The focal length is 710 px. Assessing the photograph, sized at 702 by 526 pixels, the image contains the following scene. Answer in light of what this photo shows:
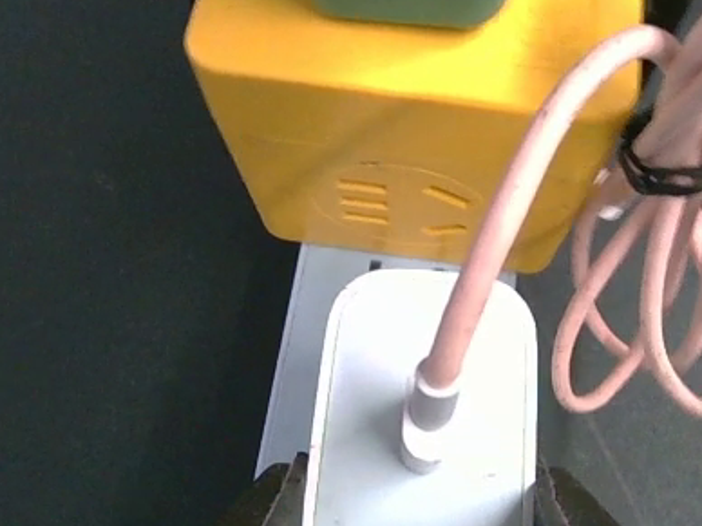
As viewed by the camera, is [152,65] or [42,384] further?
[152,65]

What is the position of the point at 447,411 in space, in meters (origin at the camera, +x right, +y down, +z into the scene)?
(0.011, 0.016, 0.076)

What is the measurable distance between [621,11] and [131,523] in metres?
0.140

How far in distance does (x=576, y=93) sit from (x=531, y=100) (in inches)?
0.75

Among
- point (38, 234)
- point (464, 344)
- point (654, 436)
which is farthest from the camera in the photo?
point (38, 234)

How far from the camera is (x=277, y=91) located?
94mm

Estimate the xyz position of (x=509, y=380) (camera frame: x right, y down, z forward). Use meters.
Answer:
(0.020, 0.015, 0.088)

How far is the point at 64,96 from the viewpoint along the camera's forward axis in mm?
191

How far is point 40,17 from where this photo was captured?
0.199m

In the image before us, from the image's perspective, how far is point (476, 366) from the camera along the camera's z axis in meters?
0.089

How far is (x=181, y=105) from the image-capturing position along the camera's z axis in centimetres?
18.9

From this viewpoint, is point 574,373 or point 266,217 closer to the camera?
point 266,217

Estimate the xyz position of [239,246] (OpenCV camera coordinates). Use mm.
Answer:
(-27, -4, 176)

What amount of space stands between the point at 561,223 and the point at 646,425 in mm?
70

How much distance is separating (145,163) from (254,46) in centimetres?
10.0

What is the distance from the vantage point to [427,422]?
7.8 cm

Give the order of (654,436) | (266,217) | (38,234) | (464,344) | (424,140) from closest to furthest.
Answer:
(464,344) → (424,140) → (266,217) → (654,436) → (38,234)

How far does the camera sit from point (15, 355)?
0.171 metres

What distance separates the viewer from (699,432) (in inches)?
6.15

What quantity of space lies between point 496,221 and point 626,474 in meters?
0.113

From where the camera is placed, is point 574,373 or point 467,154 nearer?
point 467,154

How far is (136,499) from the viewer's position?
0.523 ft
